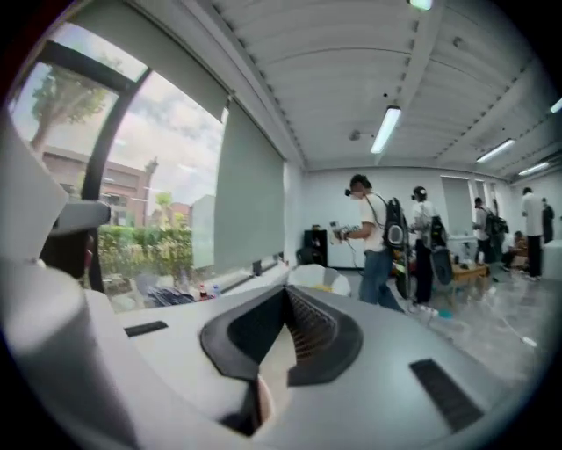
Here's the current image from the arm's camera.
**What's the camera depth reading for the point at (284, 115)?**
Approximately 1.89 metres.

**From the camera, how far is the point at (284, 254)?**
Looks like 2.64 metres.

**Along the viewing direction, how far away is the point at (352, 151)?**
2.79 metres.

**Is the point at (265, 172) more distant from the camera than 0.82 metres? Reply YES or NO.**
YES.

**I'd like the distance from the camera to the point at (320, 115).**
Close to 1.84 metres.

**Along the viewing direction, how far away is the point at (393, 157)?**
Its depth is about 2.71 metres.

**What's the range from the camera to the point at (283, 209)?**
I'd estimate 2.63 metres.

